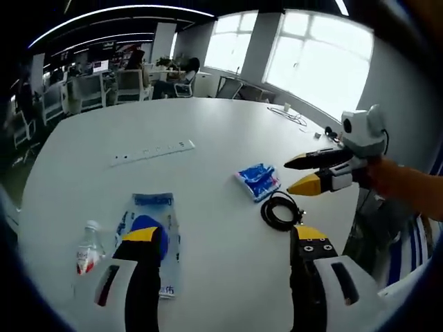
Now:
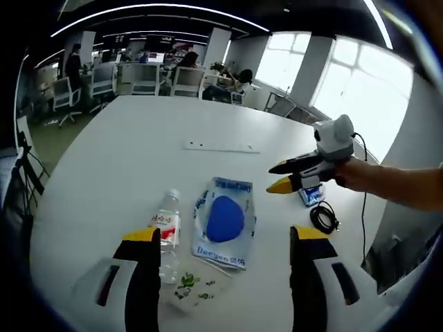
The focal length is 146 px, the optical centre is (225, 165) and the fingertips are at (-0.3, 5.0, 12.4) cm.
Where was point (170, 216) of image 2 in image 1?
[87, 251]
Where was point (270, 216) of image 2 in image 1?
[203, 227]
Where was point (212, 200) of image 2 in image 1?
[132, 222]
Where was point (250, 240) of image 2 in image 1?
[176, 264]
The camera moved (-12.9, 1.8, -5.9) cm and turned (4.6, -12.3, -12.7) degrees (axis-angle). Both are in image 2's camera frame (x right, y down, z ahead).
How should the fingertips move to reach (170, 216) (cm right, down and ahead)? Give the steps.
In image 1: (87, 251)
Lens distortion: too large to triangulate
Depth ~ 21.4 cm
Right of the camera ~ -8.9 cm
Down from the camera ~ 8.2 cm
Offset = (right, down, depth) - fingertips = (-8.9, 8.2, 21.4) - (-0.3, 5.0, 12.4) = (-8.6, 3.2, 9.0) cm
Between the fingers? no
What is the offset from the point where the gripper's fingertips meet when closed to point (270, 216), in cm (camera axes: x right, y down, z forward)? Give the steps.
In image 1: (203, 227)
Lens distortion: too large to triangulate
Depth ~ 33.5 cm
Right of the camera ~ 11.3 cm
Down from the camera ~ 12.7 cm
Offset = (right, down, depth) - fingertips = (11.3, 12.7, 33.5) - (-0.3, 5.0, 12.4) = (11.6, 7.7, 21.1) cm
Between the fingers? no
